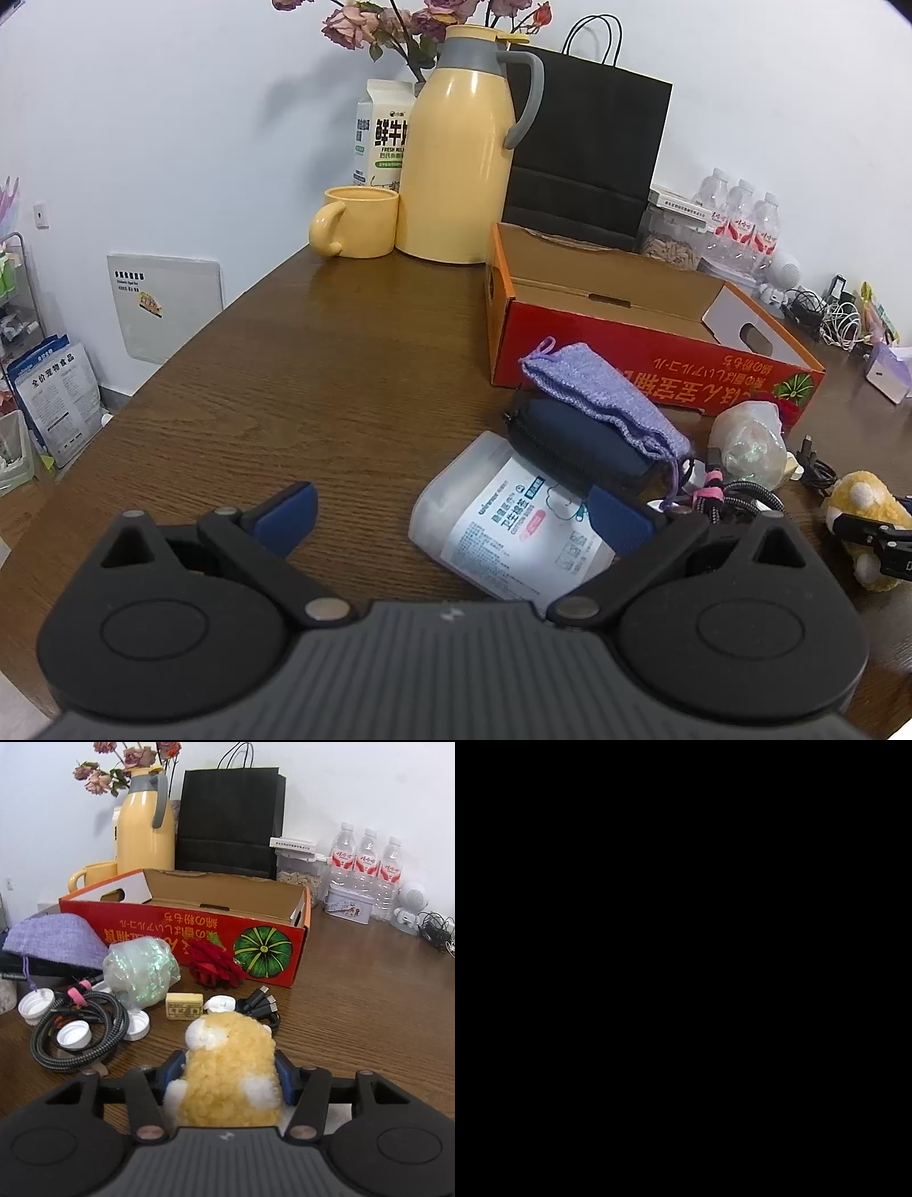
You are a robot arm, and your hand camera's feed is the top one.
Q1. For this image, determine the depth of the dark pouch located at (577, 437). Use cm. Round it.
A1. About 17 cm.

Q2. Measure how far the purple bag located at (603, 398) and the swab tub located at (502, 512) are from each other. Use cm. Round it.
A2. About 7 cm.

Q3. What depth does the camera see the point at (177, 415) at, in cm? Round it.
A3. About 24 cm.

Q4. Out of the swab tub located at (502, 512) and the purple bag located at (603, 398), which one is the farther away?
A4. The purple bag.

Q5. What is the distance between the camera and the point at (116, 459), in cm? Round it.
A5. About 20 cm.

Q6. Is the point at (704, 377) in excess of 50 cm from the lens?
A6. No.

